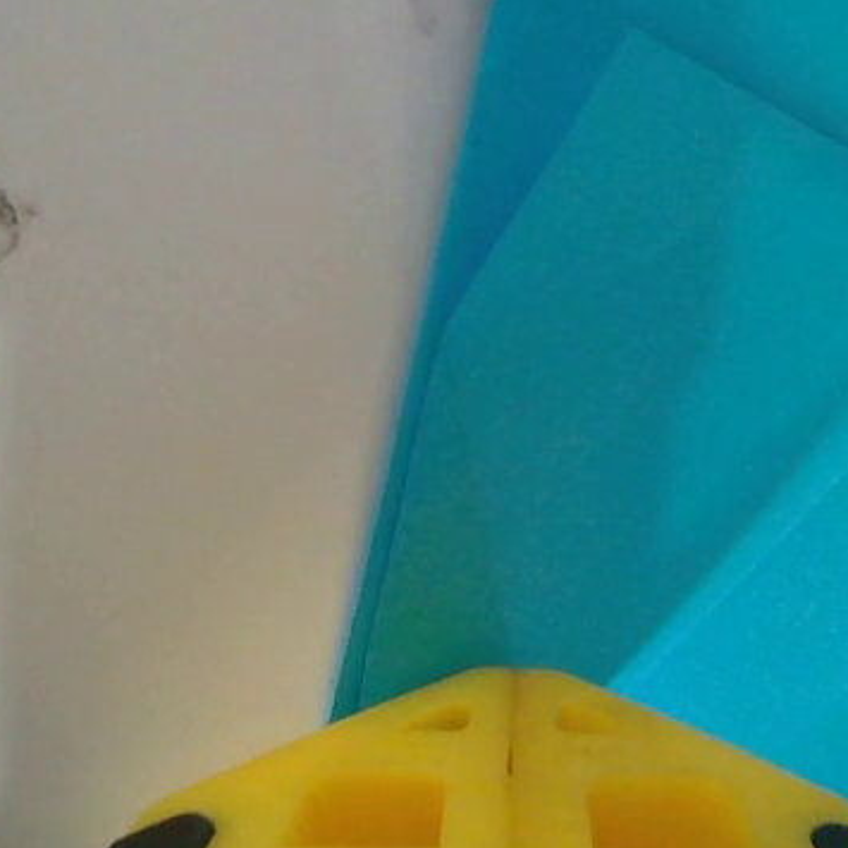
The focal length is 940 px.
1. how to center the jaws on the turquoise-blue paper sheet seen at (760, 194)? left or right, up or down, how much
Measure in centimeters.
right: 2.5, then up: 4.7
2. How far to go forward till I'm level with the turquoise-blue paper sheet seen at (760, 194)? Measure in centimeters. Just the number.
2.7
